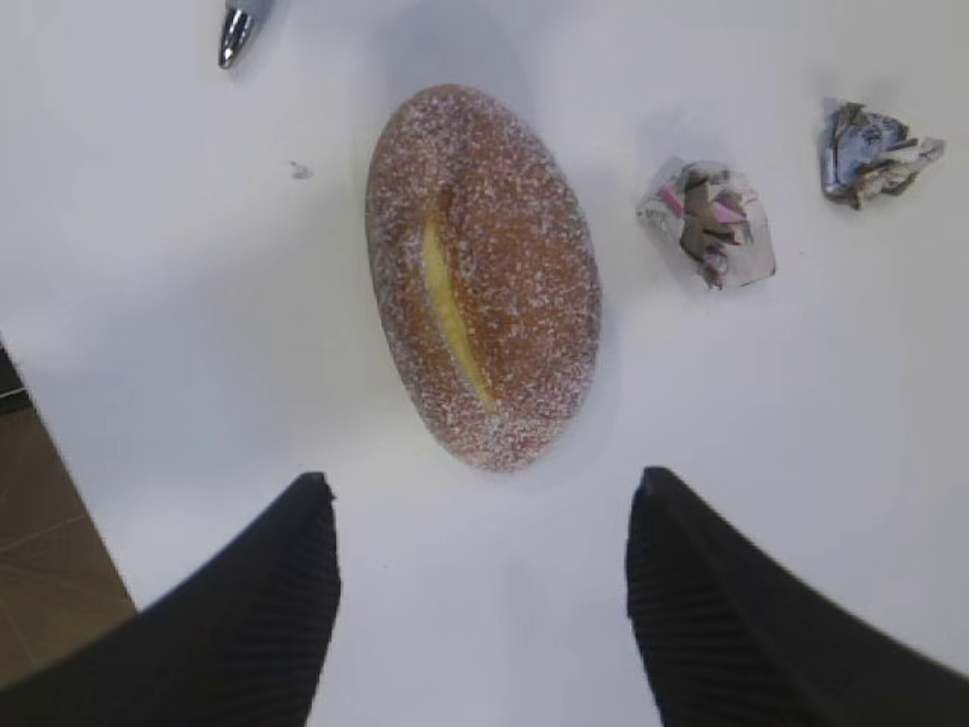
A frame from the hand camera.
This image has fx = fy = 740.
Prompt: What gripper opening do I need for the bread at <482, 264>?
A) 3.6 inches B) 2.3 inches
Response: B)

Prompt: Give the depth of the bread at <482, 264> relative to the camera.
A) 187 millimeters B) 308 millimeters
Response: A)

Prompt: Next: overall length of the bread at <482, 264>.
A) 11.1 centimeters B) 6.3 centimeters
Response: A)

